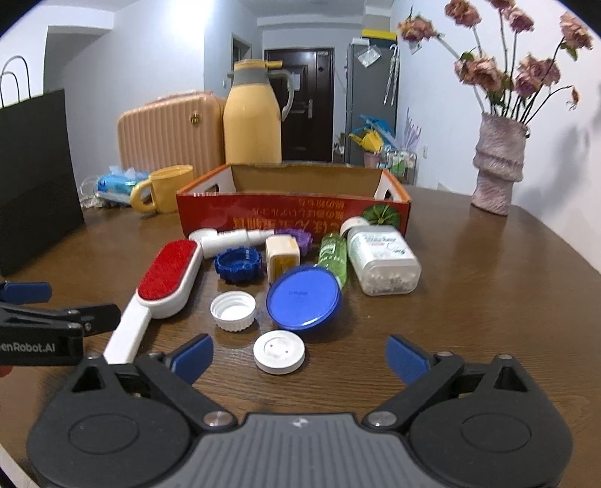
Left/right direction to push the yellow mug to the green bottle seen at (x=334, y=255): right.
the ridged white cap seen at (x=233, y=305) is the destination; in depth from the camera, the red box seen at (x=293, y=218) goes closer
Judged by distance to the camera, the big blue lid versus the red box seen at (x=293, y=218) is closer.
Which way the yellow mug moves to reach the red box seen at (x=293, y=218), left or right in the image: right.
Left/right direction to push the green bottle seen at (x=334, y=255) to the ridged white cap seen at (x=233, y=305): left.
